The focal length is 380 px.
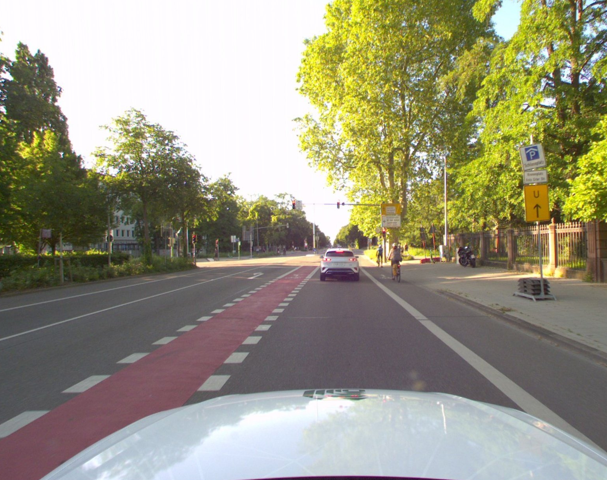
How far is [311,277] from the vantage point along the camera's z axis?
63.8ft

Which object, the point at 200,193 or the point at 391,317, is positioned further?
the point at 200,193

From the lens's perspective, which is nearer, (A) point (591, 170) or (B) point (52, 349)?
(B) point (52, 349)

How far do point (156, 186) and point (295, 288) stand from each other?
15.3m

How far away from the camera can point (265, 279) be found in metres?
18.7

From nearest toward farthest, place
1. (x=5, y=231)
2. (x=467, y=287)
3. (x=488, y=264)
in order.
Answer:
(x=467, y=287)
(x=488, y=264)
(x=5, y=231)

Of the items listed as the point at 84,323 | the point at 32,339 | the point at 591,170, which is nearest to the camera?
the point at 32,339

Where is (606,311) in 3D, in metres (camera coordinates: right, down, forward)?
(6.05, 1.40, 7.16)

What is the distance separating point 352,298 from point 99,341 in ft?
22.0

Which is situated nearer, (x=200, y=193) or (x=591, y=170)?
(x=591, y=170)

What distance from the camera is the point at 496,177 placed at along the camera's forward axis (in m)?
18.9

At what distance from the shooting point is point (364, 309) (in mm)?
9082

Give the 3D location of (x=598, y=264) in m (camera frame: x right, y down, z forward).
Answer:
(9.39, 0.79, 11.42)

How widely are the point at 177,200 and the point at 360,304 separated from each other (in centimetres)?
2185

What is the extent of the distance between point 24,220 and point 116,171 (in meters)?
6.85

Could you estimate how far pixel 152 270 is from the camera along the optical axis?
27619 mm

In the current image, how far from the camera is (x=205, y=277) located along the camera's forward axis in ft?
69.6

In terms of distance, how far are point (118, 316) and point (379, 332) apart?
6.23 m

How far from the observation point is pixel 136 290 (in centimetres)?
1574

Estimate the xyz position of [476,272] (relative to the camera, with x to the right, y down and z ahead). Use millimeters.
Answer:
(8352, 1535, 17677)

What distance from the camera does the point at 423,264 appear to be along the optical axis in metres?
26.6

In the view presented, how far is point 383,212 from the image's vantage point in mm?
34559

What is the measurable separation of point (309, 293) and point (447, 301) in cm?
449
